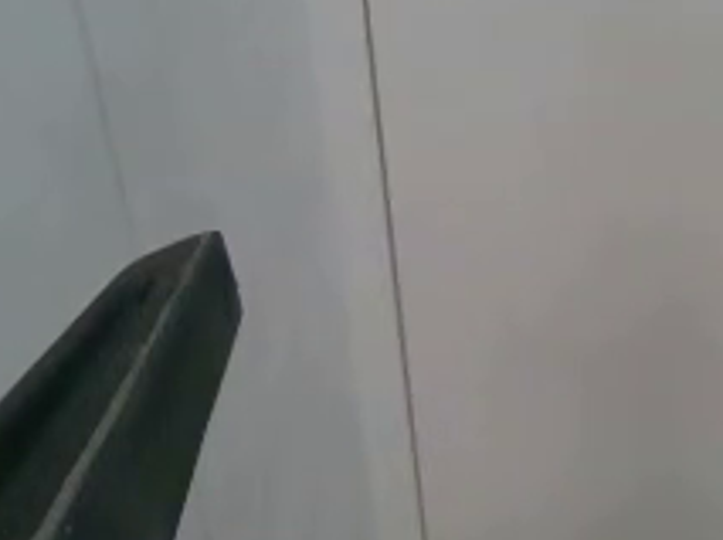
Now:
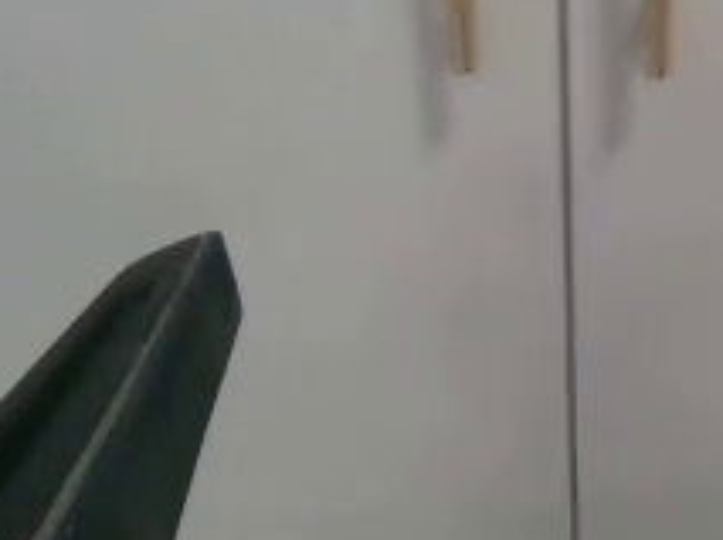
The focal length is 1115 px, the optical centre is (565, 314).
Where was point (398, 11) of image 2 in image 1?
out of view
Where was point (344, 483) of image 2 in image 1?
out of view
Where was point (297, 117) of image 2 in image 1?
out of view
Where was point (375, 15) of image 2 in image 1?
out of view
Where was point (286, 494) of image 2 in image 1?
out of view
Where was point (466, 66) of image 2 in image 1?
out of view
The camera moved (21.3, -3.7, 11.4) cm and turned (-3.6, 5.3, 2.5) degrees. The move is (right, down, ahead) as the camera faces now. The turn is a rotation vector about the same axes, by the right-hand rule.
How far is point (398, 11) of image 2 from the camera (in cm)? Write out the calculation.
In image 1: out of view, so can't triangulate
Depth by eye: about 44.6 cm
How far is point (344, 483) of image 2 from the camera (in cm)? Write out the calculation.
In image 1: out of view, so can't triangulate
Depth by eye: about 59.8 cm
